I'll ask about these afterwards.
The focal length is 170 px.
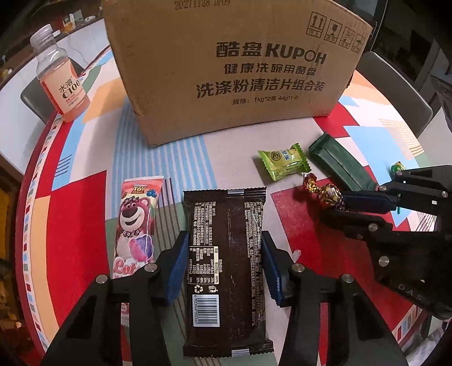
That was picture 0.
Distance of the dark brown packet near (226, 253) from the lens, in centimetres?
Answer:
10.7 cm
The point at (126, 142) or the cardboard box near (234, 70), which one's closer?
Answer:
the cardboard box near (234, 70)
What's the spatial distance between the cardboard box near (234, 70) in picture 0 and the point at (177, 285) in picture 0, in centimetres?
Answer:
14.6 cm
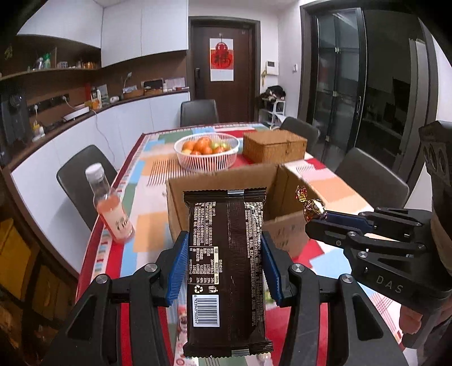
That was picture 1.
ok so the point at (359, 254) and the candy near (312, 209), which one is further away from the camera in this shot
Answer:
the candy near (312, 209)
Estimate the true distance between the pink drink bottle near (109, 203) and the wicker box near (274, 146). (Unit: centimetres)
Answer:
56.1 cm
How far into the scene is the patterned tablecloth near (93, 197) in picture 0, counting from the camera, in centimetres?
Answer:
13.7 cm
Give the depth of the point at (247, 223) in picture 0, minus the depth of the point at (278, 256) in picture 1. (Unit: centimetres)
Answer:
2.8 cm
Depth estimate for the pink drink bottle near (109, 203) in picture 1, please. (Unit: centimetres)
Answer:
30.1 cm
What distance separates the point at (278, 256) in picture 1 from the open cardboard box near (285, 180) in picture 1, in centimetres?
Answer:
27.9 cm
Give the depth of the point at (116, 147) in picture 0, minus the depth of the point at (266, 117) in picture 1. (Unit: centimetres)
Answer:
-207.2 cm
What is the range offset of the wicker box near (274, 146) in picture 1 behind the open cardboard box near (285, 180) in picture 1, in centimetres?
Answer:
27.3 cm
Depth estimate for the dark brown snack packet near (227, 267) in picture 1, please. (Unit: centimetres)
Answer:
10.2 cm
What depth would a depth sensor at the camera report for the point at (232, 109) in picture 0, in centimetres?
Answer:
14.6 cm
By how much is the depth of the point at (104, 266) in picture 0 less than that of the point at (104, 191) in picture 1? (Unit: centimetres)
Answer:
18.1 cm
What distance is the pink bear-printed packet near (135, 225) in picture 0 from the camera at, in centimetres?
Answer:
11.7 cm
